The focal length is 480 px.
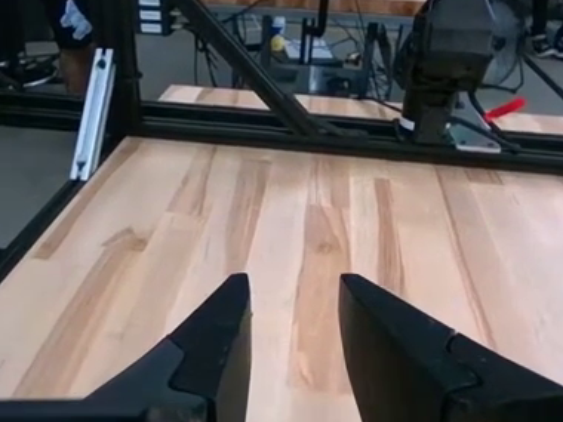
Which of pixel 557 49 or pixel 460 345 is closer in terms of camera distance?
pixel 460 345

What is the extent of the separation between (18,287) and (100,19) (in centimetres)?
30.6

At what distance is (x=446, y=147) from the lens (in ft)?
1.847

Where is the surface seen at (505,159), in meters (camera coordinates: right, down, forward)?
(0.253, -0.059, 0.558)

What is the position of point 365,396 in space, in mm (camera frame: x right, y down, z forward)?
(17, 37, 98)

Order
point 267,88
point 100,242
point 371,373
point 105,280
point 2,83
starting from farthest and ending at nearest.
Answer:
point 2,83, point 267,88, point 100,242, point 105,280, point 371,373

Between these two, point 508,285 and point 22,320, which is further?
point 508,285

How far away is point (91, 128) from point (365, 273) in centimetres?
33.0

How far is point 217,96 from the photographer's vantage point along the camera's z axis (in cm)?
70.0

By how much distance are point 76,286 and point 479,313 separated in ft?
1.016

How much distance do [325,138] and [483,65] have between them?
0.181 metres

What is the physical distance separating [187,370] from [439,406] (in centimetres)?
3.5

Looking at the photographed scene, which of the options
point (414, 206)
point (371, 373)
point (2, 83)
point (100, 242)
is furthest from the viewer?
point (2, 83)

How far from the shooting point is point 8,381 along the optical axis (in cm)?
29.3

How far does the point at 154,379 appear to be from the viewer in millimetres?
61

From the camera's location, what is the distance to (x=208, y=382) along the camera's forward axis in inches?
2.41

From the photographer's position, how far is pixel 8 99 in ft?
2.021

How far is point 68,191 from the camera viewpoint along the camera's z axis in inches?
18.80

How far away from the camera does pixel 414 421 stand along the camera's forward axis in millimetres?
74

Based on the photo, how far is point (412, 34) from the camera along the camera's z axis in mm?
504

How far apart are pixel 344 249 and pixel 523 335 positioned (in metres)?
0.151

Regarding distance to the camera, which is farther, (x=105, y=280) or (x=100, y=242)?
(x=100, y=242)

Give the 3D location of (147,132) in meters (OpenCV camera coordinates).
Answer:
(-0.165, -0.096, 0.586)
